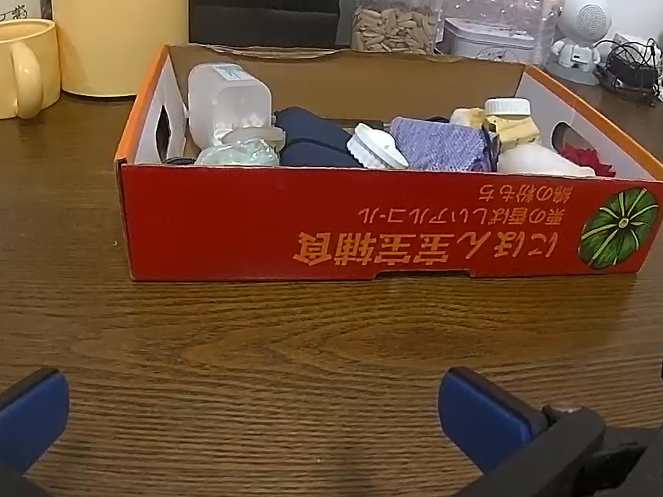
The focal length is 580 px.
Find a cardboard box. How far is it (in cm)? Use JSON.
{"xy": [196, 223], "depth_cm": 28.6}
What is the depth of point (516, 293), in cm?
30.8
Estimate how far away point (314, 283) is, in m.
0.313
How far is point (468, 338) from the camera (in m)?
0.279
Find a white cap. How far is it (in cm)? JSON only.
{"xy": [369, 145], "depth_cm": 35.2}
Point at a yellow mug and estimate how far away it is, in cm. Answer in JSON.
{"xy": [9, 58], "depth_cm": 46.8}
